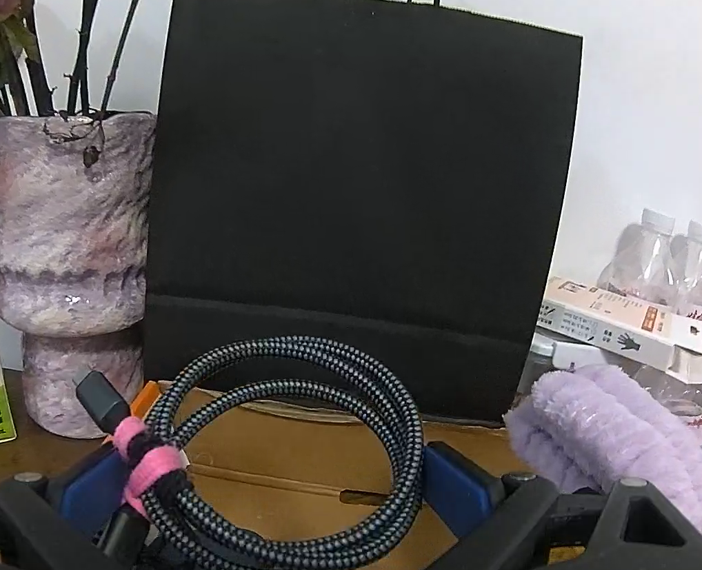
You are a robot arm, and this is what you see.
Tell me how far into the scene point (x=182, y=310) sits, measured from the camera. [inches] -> 12.3 in
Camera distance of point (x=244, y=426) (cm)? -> 32.3 cm
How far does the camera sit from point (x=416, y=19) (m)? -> 0.273 m
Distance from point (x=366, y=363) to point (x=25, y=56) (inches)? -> 10.4 in
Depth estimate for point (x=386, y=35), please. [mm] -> 276 mm
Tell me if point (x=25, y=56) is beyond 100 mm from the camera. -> yes
